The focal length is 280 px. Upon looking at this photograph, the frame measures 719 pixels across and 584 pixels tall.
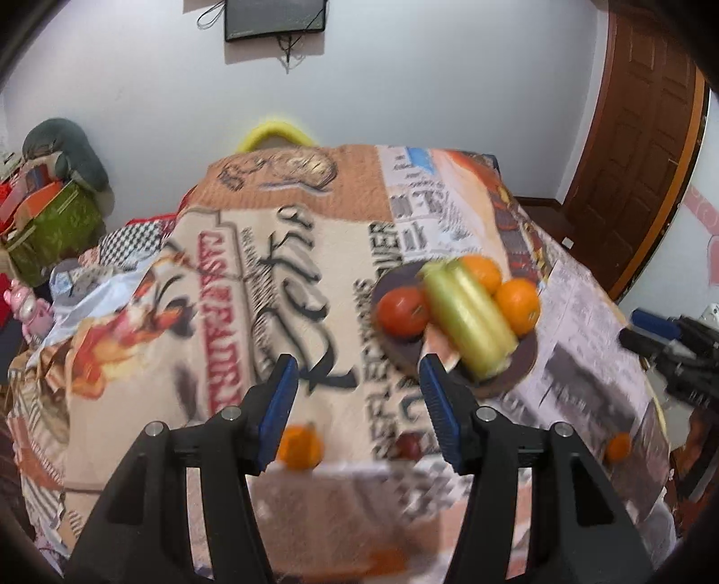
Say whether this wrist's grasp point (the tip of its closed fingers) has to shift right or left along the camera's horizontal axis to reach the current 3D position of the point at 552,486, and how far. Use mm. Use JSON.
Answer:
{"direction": "right", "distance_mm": 47}

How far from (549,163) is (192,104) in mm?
2227

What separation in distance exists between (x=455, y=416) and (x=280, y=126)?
1.25 m

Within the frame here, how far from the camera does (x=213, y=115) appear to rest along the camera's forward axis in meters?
0.89

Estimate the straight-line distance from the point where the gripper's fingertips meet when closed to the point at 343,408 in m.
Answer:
0.11

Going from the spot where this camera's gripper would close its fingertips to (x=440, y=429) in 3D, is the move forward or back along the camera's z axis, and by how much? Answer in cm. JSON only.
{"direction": "back", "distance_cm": 5.1}

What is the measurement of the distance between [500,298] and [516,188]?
6.021ft

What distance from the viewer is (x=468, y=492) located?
0.17 metres

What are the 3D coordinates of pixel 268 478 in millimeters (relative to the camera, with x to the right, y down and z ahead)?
(-71, 145, 168)

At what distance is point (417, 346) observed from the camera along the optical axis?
0.24 m

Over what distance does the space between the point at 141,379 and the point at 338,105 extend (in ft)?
4.06

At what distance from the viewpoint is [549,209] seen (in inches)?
70.82

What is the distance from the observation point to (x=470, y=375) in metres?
0.22

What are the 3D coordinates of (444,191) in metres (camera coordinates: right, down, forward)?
(0.154, -0.179, 0.467)

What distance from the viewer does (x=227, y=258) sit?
0.33m

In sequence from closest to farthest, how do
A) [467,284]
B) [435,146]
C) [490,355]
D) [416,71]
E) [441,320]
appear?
[490,355], [441,320], [467,284], [416,71], [435,146]

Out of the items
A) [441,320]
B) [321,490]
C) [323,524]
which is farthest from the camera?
[441,320]

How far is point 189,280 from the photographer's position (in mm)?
277

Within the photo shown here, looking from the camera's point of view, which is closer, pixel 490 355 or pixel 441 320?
pixel 490 355

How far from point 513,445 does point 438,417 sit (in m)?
0.03

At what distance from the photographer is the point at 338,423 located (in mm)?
206

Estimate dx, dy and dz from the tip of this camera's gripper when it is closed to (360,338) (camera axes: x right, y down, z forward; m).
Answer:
(0.000, 0.013, 0.138)

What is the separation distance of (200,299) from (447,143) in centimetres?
145.4

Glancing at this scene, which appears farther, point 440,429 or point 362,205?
point 362,205

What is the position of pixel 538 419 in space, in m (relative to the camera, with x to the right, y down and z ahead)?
(0.175, 0.128, 0.210)

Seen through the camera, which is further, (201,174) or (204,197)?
(201,174)

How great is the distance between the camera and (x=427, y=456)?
191mm
